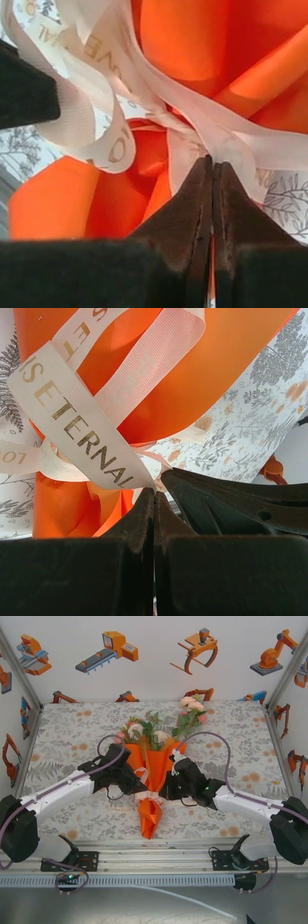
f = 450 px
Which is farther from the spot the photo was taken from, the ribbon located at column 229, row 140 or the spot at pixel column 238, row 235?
The ribbon located at column 229, row 140
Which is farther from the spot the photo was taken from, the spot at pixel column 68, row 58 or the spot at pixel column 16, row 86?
The spot at pixel column 68, row 58
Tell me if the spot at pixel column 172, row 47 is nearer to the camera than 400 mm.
Yes
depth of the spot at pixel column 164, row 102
169 mm
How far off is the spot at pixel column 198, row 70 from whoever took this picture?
157 mm
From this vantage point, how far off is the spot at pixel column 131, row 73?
162 mm
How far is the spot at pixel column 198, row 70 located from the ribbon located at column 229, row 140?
28 mm
